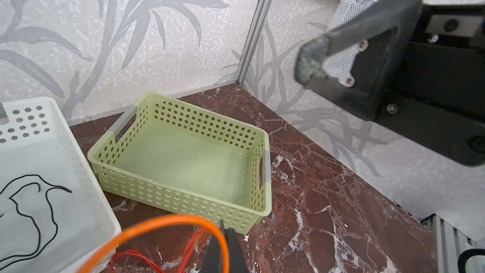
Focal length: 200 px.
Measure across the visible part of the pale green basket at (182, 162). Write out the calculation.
Actual size ≈ 29.6 cm
Edge pixels: (105, 133), (270, 187)
Size in pixels = √((270 − 105)² + (187 − 133)²) = 174 px
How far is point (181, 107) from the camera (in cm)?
46.9
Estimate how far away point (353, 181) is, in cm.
56.1
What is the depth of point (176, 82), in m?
0.639
